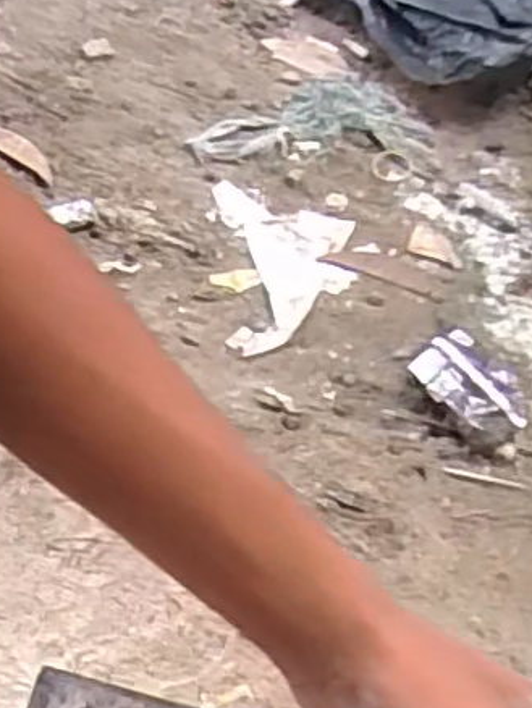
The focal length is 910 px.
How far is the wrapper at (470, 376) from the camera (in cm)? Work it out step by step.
Endpoints: (431, 338), (522, 429)
Real size ≈ 8.9 cm
Apparent size = sqrt((522 - 431)^2 + (429 - 338)^2) = 129 px
Depth = focal length * real size / apparent size = 910 * 8.9 / 129 = 62.8 cm
